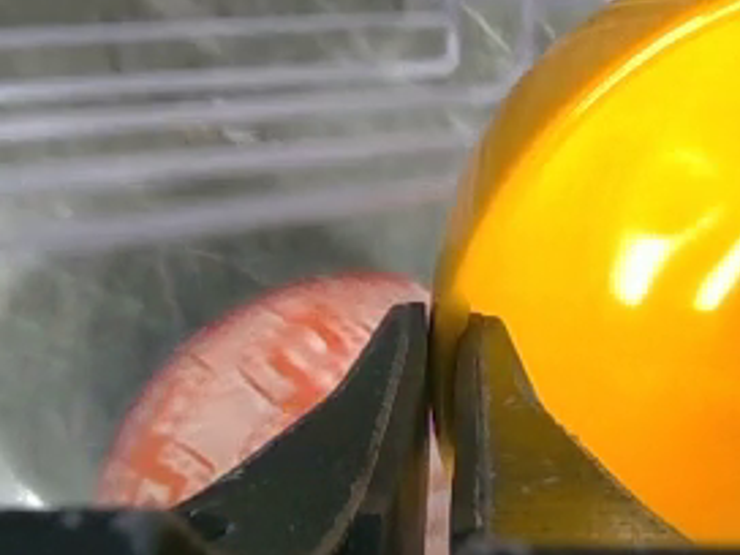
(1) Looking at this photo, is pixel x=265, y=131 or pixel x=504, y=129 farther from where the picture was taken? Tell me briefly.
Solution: Pixel x=265, y=131, by depth.
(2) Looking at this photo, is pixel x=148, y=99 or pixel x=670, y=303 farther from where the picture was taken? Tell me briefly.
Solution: Pixel x=148, y=99, by depth.
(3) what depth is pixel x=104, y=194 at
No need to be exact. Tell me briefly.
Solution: Approximately 11 inches.
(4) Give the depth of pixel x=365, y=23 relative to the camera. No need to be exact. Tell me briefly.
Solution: 12 inches.
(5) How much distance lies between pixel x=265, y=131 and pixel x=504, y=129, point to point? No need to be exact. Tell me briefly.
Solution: Straight line: 7 inches.
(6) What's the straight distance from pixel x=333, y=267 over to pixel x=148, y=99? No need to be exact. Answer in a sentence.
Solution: I get 3 inches.
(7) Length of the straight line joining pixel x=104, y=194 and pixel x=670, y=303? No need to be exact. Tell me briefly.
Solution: Approximately 6 inches.
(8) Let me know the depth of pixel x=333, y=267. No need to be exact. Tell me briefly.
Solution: Roughly 13 inches.
